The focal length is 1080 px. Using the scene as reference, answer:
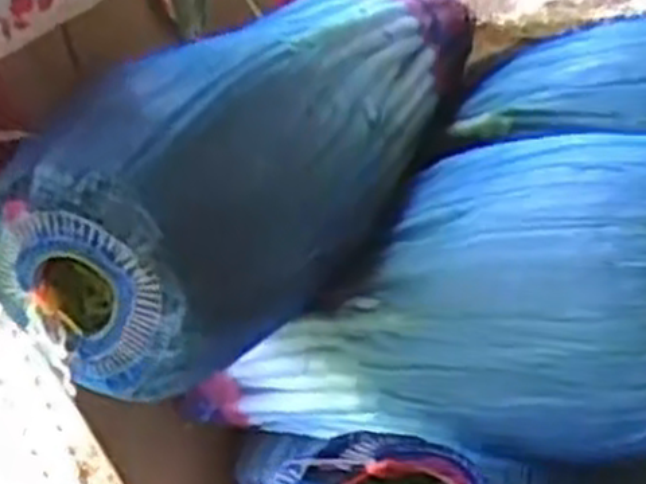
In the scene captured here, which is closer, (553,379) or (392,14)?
(553,379)

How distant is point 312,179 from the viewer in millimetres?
1014

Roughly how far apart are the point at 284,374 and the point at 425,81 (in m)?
0.366

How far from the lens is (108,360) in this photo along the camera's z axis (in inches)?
37.85

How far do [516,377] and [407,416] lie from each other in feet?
0.515

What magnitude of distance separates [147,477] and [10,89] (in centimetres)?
49.2

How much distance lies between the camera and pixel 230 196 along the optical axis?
94.4cm

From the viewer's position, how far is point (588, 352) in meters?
0.844

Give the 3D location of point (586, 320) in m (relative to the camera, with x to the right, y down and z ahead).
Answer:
(0.208, 0.062, 0.840)

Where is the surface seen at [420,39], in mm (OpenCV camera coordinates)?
(110, -228, 1213)

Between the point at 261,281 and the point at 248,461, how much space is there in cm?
38.3

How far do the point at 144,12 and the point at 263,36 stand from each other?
6.78 inches

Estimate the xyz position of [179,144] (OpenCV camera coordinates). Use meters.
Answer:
(-0.118, -0.080, 0.895)

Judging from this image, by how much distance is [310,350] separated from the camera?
1.088 meters

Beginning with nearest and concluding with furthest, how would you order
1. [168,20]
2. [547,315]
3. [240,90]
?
[547,315]
[240,90]
[168,20]

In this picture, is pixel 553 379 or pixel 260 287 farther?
pixel 260 287

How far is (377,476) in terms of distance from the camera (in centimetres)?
91.0

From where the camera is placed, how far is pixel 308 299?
39.97 inches

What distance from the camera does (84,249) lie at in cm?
90.0

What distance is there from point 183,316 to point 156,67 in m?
0.239

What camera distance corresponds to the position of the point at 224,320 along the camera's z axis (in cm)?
93.0

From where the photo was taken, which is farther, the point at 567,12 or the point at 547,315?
the point at 567,12

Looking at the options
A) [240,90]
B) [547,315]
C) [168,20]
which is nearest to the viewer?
[547,315]
